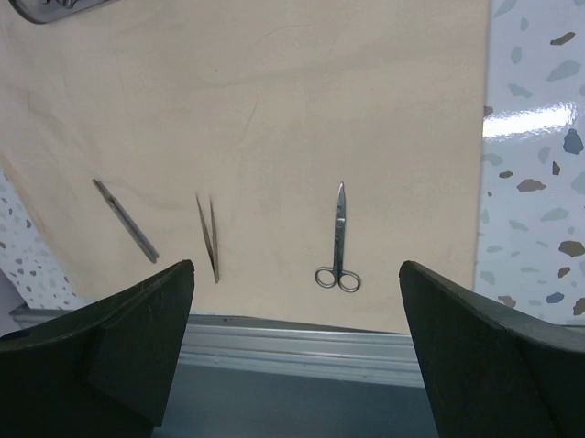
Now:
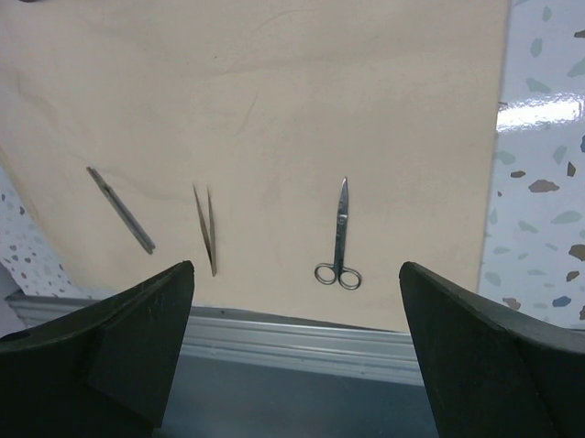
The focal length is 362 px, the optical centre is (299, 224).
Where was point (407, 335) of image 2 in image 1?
[407, 337]
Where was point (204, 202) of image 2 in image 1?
[206, 210]
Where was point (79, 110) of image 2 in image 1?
[86, 125]
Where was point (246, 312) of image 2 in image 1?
[248, 318]
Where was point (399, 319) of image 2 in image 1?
[399, 320]
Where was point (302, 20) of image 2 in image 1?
[297, 35]
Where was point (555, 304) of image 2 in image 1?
[549, 301]
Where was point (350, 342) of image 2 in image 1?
[352, 345]
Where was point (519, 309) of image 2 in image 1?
[515, 306]
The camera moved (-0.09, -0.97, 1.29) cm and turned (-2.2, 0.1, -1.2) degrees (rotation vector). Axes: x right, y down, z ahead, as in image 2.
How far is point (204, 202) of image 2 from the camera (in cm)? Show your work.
Same point in image 1: (206, 210)
Lens distortion: small
Without the rotation = (206, 210) rotated by (2.2, -0.1, 1.2) degrees = (206, 194)
Disparity in y = 194 − 202 = -8 px, too small to triangulate
Depth ≈ 41.3 cm
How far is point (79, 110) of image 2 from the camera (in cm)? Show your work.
Same point in image 1: (86, 125)
Lens distortion: small
Without the rotation = (86, 125) rotated by (2.2, -0.1, 1.2) degrees = (85, 105)
Disparity in x = 85 − 79 = 6 px, too small to triangulate
Depth ≈ 40.3 cm
